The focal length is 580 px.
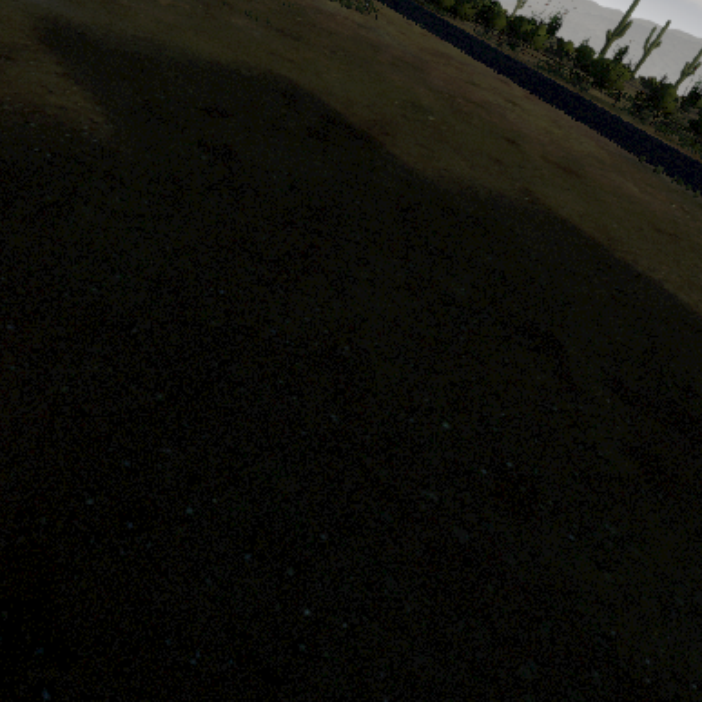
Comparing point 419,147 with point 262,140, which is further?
point 419,147

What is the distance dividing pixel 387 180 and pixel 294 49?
7.42m

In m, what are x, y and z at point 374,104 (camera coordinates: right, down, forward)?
(0.54, -5.89, 13.14)

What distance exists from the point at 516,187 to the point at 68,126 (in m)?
9.02

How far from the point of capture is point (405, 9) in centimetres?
3169

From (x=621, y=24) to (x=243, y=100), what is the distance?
7727cm

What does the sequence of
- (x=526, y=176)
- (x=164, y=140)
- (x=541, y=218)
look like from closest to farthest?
(x=164, y=140) < (x=541, y=218) < (x=526, y=176)

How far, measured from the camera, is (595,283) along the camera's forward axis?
961cm

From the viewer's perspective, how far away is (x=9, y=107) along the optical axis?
618cm

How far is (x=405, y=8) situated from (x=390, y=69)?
788 inches

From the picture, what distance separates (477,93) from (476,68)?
5.71 metres

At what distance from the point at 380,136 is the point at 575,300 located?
517cm

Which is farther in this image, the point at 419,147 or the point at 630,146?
the point at 630,146

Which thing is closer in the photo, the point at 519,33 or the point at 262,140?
the point at 262,140

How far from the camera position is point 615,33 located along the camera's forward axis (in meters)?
69.5

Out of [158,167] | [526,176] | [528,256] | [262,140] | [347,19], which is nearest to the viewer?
[158,167]

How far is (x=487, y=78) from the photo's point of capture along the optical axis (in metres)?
22.6

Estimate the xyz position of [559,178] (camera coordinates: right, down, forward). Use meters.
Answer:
(5.08, -4.34, 14.33)

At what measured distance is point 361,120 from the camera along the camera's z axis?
11.8m

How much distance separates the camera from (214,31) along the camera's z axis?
12.9 meters

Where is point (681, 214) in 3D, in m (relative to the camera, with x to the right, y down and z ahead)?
(8.86, -3.82, 16.22)

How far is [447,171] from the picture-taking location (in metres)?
11.2

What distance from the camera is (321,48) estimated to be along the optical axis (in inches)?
626
